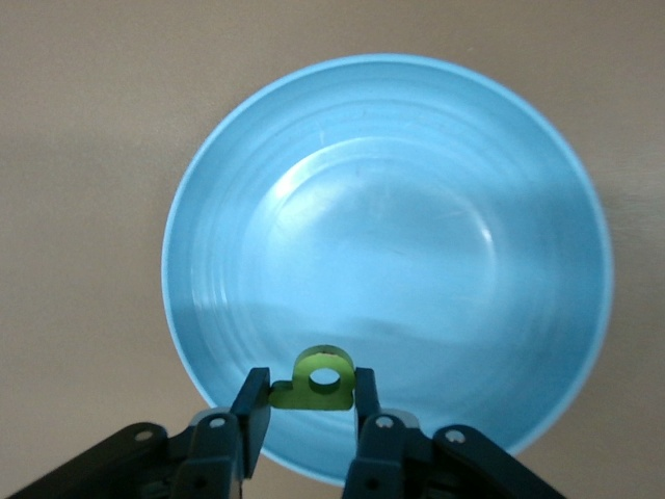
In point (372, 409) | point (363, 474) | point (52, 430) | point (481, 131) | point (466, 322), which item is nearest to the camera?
point (363, 474)

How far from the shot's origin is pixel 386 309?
20.3 cm

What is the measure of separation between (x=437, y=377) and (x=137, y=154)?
193 mm

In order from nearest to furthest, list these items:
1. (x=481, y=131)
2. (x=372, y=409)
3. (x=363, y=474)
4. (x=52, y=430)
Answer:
(x=363, y=474)
(x=372, y=409)
(x=481, y=131)
(x=52, y=430)

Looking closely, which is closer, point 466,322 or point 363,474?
point 363,474

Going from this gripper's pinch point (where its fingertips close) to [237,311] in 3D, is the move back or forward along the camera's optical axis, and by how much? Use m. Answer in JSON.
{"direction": "forward", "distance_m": 0.044}

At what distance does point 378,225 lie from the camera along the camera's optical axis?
0.197 m

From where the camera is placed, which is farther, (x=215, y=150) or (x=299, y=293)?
(x=299, y=293)

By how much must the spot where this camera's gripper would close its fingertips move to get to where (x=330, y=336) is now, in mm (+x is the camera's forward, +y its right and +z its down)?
(44, 8, -20)

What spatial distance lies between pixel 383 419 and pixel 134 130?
0.608 ft

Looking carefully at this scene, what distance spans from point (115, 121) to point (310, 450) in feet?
0.645

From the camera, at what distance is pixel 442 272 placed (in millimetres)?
197

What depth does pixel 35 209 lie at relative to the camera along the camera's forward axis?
219 mm

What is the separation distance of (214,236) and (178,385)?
9.3cm

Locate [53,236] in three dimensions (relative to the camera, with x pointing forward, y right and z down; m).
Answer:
(0.221, -0.156, -0.010)

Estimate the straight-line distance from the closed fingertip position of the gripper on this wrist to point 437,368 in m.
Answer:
0.074

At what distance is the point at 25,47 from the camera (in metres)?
0.206

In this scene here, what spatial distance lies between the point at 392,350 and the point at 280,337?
0.192 feet

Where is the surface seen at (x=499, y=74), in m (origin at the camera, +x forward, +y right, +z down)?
(0.184, 0.075, -0.083)

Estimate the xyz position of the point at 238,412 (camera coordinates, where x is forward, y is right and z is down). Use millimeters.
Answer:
(126, -30, 50)

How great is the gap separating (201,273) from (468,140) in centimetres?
14.2

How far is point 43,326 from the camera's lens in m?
0.230

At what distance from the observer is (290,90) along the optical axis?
0.173m

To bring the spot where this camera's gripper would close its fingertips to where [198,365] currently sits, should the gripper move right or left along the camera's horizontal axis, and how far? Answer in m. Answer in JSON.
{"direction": "left", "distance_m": 0.057}

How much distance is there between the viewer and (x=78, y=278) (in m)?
0.223

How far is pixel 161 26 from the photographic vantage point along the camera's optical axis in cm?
19.7

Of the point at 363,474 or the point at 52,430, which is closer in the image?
the point at 363,474
